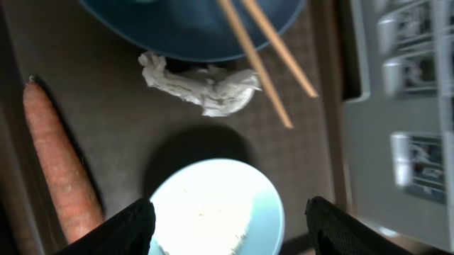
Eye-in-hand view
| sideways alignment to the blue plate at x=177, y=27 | 4.5 centimetres to the left |
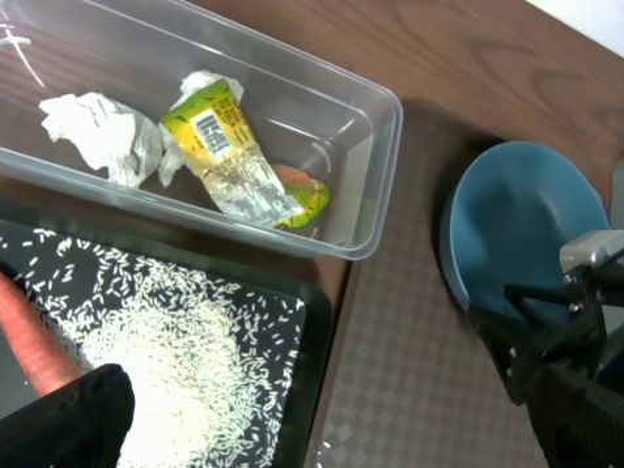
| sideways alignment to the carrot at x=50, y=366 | 18.5 centimetres to the left |
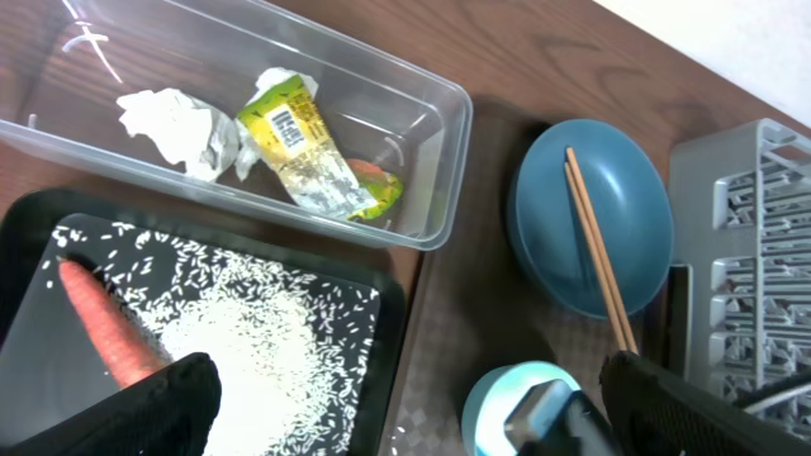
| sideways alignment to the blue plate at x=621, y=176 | 24.0 centimetres to the right |
